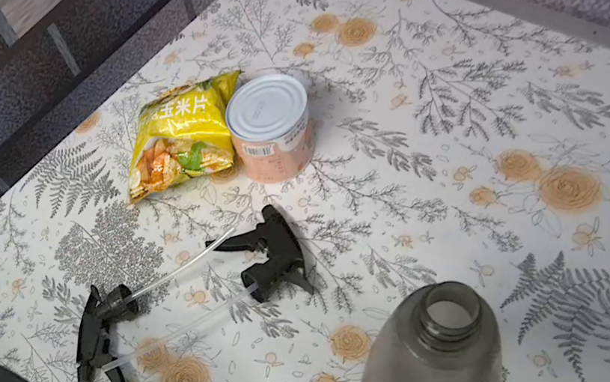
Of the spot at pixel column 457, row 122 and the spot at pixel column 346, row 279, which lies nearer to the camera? the spot at pixel column 346, row 279
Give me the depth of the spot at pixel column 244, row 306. approximately 0.449 m
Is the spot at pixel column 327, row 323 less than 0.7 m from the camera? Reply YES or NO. YES
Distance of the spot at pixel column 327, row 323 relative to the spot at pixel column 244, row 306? approximately 0.073 m
